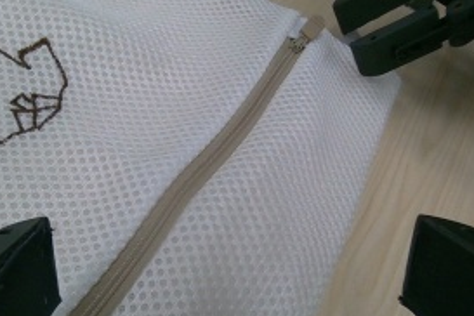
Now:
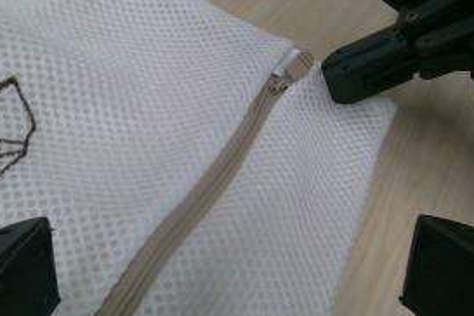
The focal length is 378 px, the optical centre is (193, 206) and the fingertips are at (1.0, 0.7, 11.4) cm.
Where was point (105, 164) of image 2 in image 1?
[131, 116]
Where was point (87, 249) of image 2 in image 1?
[120, 189]
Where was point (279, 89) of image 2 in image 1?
[299, 47]
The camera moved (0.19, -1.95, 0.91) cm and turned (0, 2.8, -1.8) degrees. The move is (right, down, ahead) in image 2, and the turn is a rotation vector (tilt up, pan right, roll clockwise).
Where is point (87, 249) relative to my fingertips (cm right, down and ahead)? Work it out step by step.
In image 1: (120, 189)
Lens distortion: small
Without the rotation = (120, 189) rotated by (0, -2.8, 1.8) degrees = (101, 186)
Parallax in y = 186 - 249 = -63 px
Pixels from centre = 186 - 206 = -20 px
Depth = (focal length × move down - pixels from centre × move ahead) / parallax = (378 × (-1.95) - (-20) × 0.91) / (-63) = (-737.1 - (-18.2)) / (-63) = -718.9 / (-63) = 11.4 cm
Right of the camera = (x - centre x) × depth / focal length = (87 - 193) × 11.4 / 378 = -3.2 cm
Down from the camera = (y - centre y) × depth / focal length = (249 - 206) × 11.4 / 378 = 1.3 cm
From the fingertips = (right, down, depth) - fingertips = (-3.2, 1.3, 11.4) - (1.0, 0.7, 11.4) = (-4.2, 0.6, 0.0) cm
Would closing now pinch that exact spot? maybe
